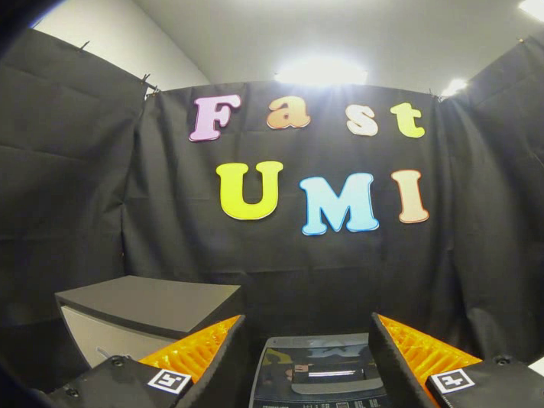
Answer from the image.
> does the dark grey top-loading washing machine near (319, 406) exceed 720 millimeters in distance from the camera
No
> How far back from the lens is pixel (314, 398), in mm?
367
> Could you estimate how far pixel (245, 165) is from the camera, in mm?
1210
> In this picture, how far from the camera is pixel (349, 134), in mm?
1210
> What distance is there between pixel (314, 398) and the dark grey top-loading washing machine near (319, 406), in mm?
31
> Estimate how far from the lens pixel (403, 121) is. I need it in mm.
1230
